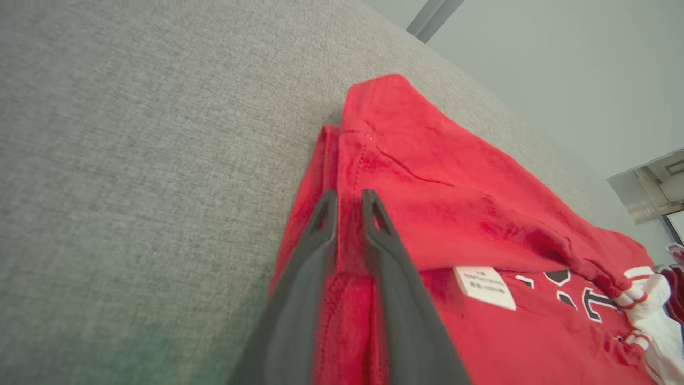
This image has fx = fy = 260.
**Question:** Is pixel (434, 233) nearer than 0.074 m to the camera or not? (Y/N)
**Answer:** N

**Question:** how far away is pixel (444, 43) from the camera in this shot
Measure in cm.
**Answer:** Estimated at 61.5 cm.

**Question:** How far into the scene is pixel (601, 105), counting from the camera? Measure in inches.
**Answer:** The camera is 28.0 in from pixel (601, 105).

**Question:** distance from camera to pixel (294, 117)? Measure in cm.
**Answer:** Roughly 13.7 cm from the viewpoint.

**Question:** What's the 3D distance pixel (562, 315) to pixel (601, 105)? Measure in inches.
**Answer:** Somewhere around 34.0 in.

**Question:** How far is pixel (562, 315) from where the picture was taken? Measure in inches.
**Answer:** Looks like 6.6 in.

